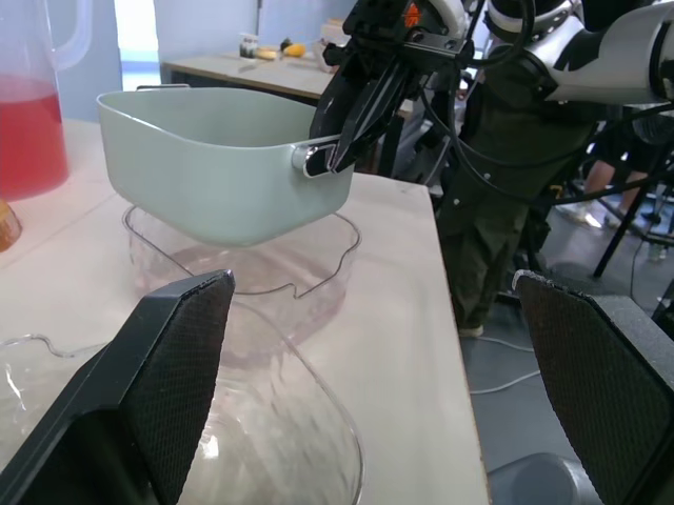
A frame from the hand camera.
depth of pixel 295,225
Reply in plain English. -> It's 26.7 cm away.
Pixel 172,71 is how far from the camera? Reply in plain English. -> About 120.0 cm from the camera.
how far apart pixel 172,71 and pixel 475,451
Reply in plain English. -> I'd say 127.9 cm.
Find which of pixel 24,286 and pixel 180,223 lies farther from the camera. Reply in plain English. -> Pixel 24,286 is farther.
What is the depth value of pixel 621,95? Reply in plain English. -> 31.4 cm or so.
